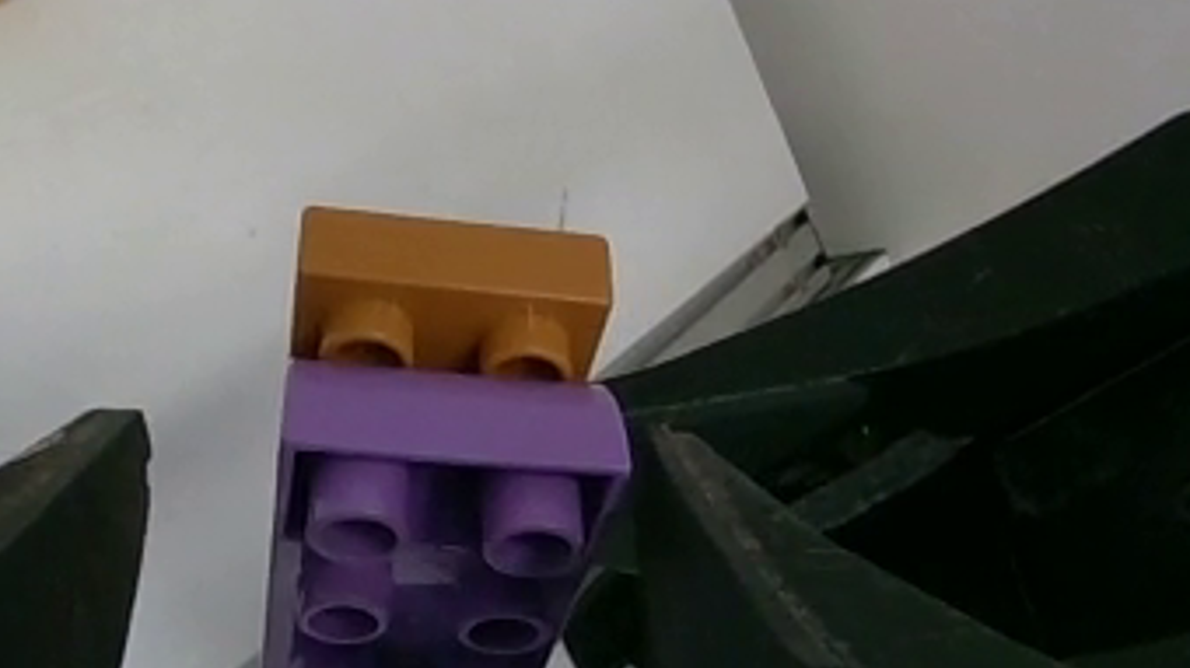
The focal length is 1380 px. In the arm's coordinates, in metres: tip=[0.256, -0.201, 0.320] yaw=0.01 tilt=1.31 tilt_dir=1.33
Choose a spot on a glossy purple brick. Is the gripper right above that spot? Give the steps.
Glossy purple brick: pixel (446, 494)
Where the gripper would land: (381, 449)
Error right in the image ≈ -0.005 m, after correcting for the viewing angle (in raw pixels, the point is right of the landing spot)
Error up in the image ≈ -0.008 m
Image right, in the arm's axes = (cos(yaw), sin(yaw)) = (cos(0.01), sin(0.01)) = (1.000, 0.010)
Image up, in the arm's axes = (-sin(yaw), cos(yaw)) = (-0.010, 1.000)
Move = error right * image right + error up * image up = -0.005 * (1.000, 0.010) + (-0.008) * (-0.010, 1.000) = (-0.005, -0.008) m
Goal = tip + move = (0.256, -0.201) + (-0.005, -0.008) = (0.251, -0.209) m
Distance to move = sqrt((-0.005)^2 + (-0.008)^2) = 0.009 m
Lined up (within 0.02 m)? 0.009 < 0.02, so yes
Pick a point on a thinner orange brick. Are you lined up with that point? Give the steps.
Thinner orange brick: pixel (449, 285)
Where the gripper would land: (381, 449)
Error right in the image ≈ -0.007 m, after correcting for the viewing angle (in raw pixels, the point is right of the landing spot)
Error up in the image ≈ 0.013 m
Image right, in the arm's axes = (cos(yaw), sin(yaw)) = (cos(0.01), sin(0.01)) = (1.000, 0.010)
Image up, in the arm's axes = (-sin(yaw), cos(yaw)) = (-0.010, 1.000)
Move = error right * image right + error up * image up = -0.007 * (1.000, 0.010) + 0.013 * (-0.010, 1.000) = (-0.007, 0.013) m
Goal = tip + move = (0.256, -0.201) + (-0.007, 0.013) = (0.249, -0.188) m
Distance to move = sqrt((-0.007)^2 + 0.013^2) = 0.015 m
Lined up (within 0.02 m)? 0.015 < 0.02, so yes
